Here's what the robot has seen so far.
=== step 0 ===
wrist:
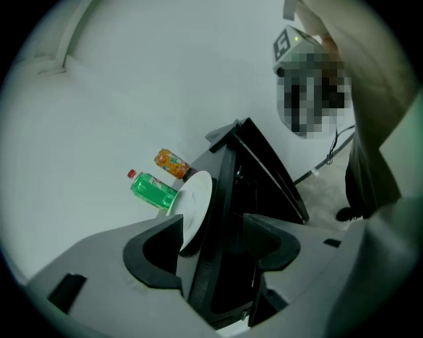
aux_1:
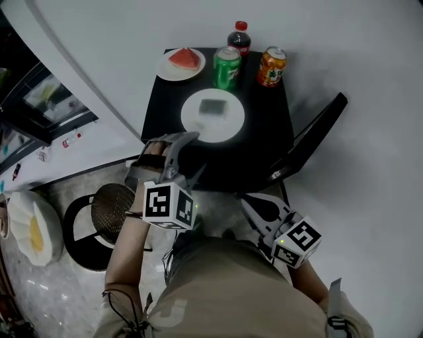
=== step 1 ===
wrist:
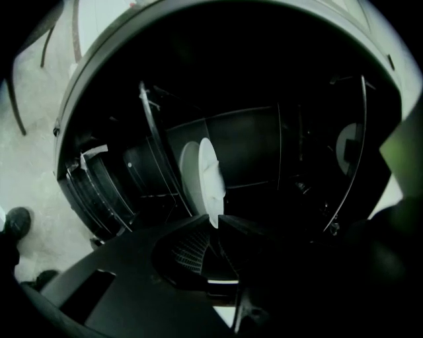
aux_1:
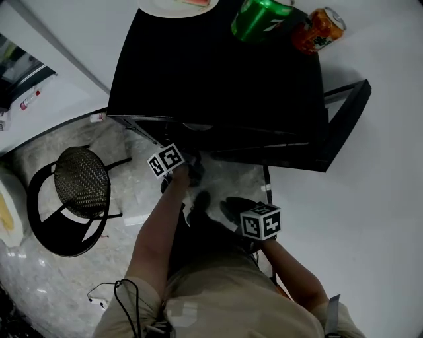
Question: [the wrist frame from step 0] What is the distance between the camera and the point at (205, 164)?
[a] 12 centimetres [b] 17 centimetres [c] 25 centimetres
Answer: c

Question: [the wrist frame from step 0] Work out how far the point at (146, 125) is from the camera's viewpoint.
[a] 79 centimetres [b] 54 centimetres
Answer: b

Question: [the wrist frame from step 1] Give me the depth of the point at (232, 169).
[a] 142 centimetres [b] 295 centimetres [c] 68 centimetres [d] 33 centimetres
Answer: d

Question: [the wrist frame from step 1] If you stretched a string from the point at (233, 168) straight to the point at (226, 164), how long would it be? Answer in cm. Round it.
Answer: 3 centimetres

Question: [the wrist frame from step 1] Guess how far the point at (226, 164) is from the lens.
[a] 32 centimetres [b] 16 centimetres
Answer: a

